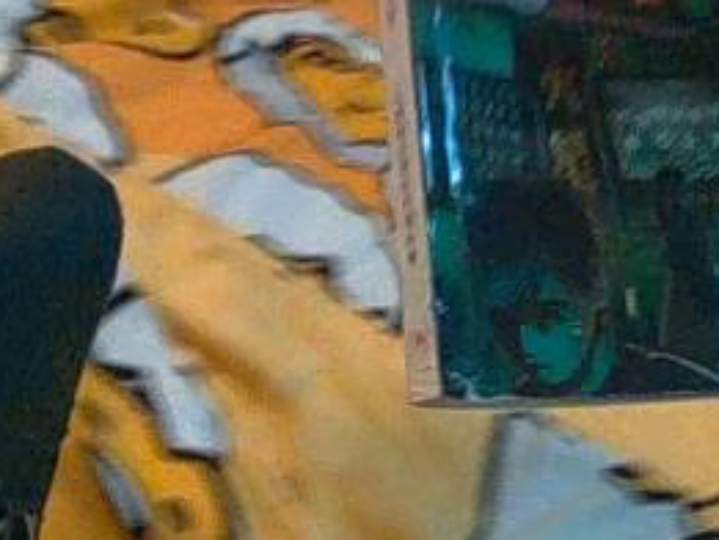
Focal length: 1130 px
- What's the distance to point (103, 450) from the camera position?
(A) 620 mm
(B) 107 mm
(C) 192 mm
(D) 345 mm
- (D) 345 mm
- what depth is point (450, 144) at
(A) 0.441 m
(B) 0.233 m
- (B) 0.233 m
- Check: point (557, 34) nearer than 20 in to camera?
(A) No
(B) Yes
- (B) Yes
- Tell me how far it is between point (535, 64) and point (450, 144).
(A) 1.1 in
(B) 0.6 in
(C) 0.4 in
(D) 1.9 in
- (A) 1.1 in
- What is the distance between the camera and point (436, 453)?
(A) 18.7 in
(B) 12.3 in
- (A) 18.7 in
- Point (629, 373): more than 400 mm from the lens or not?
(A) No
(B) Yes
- (A) No
